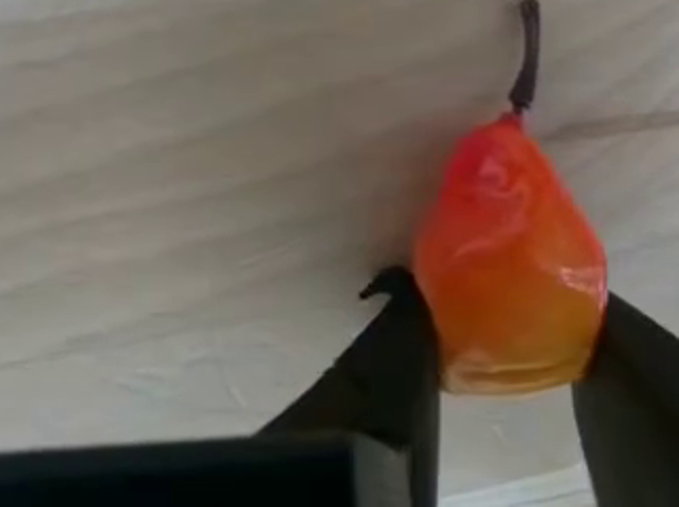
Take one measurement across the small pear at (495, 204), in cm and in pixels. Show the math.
Physical size ≈ 2.1 cm
Edge pixels: (419, 224), (565, 186)
Size in the image = √((565 - 419)² + (224 - 186)²) = 151 px
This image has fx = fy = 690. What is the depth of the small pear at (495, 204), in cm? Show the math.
Distance from the camera = focal length × physical size / size in the image = 690 × 2.1 / 151 = 9.6 cm
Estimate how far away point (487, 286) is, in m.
0.089
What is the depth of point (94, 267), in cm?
9.4
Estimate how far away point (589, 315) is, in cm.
8.9
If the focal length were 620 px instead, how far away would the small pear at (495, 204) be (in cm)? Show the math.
Distance from the camera = focal length × physical size / size in the image = 620 × 2.1 / 151 = 8.6 cm
